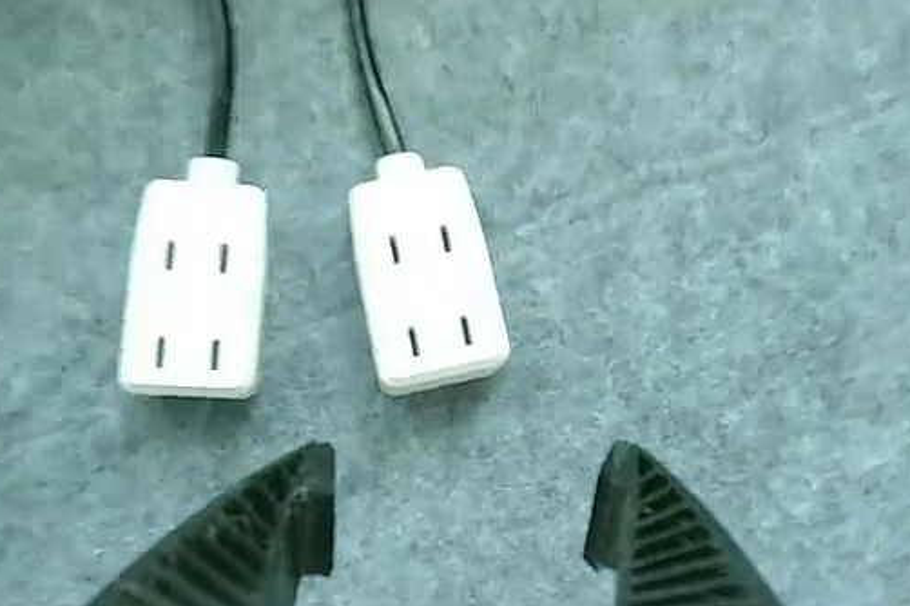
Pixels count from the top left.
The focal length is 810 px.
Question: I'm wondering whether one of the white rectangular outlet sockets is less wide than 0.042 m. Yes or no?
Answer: yes

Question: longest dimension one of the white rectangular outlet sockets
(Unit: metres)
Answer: 0.06 m

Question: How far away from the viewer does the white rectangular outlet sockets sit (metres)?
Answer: 0.19 m

